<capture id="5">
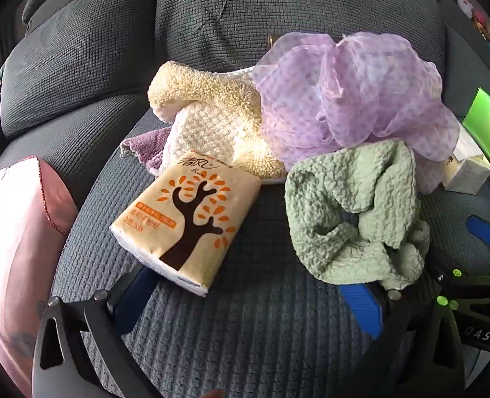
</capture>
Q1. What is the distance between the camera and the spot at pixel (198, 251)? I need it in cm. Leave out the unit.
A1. 8.3

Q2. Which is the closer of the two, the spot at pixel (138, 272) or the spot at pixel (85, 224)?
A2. spot at pixel (138, 272)

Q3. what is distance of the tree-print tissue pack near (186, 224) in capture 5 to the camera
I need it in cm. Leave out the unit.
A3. 8.8

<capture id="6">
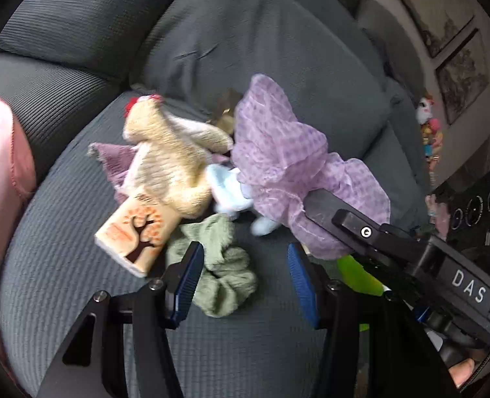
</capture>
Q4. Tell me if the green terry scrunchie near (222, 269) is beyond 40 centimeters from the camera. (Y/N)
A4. N

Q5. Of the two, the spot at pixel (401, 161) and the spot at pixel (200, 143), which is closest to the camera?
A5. spot at pixel (200, 143)

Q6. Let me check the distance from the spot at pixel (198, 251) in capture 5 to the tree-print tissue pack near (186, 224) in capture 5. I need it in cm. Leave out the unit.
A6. 1.4

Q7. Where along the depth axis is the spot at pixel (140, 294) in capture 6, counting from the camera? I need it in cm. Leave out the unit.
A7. 6.7

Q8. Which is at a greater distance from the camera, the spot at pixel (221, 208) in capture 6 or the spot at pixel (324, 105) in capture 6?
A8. spot at pixel (324, 105) in capture 6

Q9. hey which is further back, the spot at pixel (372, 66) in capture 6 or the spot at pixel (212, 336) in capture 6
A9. spot at pixel (372, 66) in capture 6

